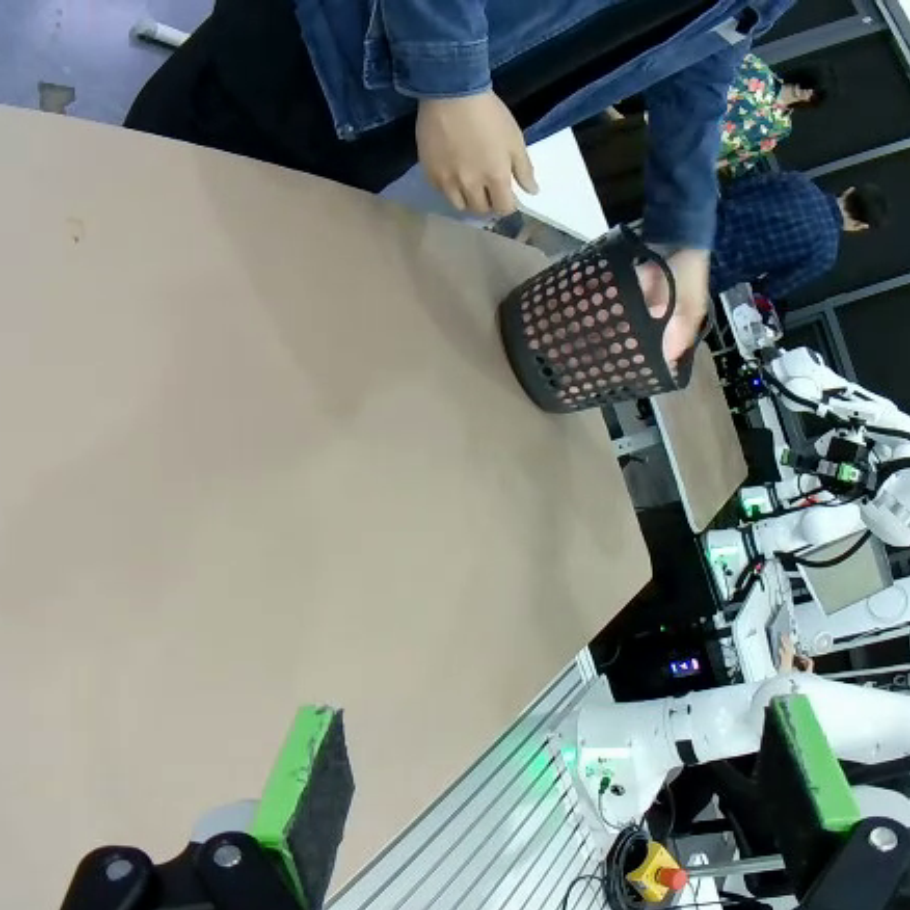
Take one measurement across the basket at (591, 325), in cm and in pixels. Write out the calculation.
Real size: about 20.7 cm
Edge pixels: (571, 253), (612, 401)
Size in pixels = sqrt((612 - 571)^2 + (401 - 253)^2) = 154 px
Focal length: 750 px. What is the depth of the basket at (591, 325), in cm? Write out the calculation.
Distance = focal length * real size / size in pixels = 750 * 20.7 / 154 = 100.8 cm
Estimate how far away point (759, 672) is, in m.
2.177
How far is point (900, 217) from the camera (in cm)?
392.8
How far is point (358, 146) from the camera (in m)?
0.714
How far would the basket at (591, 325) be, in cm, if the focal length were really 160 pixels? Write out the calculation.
Distance = focal length * real size / size in pixels = 160 * 20.7 / 154 = 21.5 cm
